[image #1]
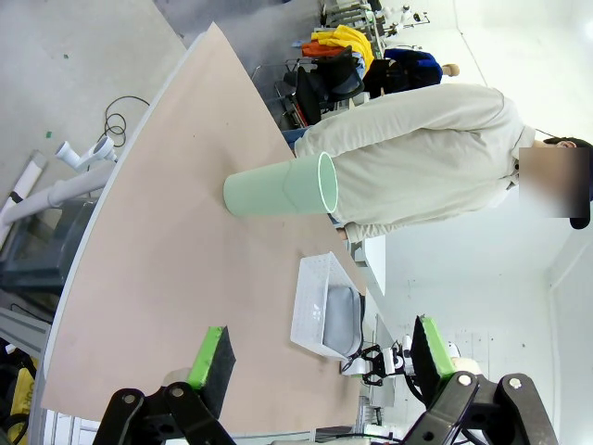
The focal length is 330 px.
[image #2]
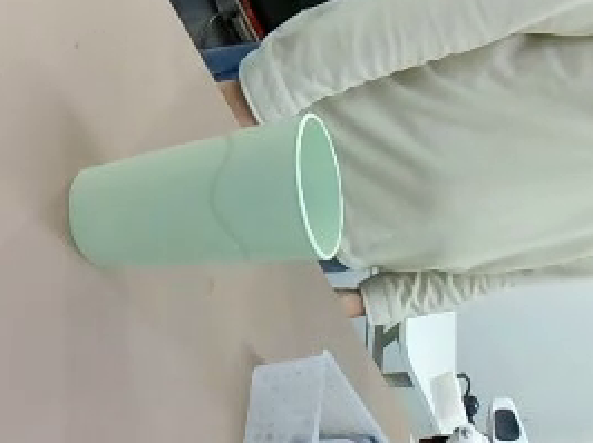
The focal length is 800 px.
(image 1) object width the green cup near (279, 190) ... 3.0 inches.
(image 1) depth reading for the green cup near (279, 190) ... 17.9 inches.
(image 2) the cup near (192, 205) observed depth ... 18.1 inches.
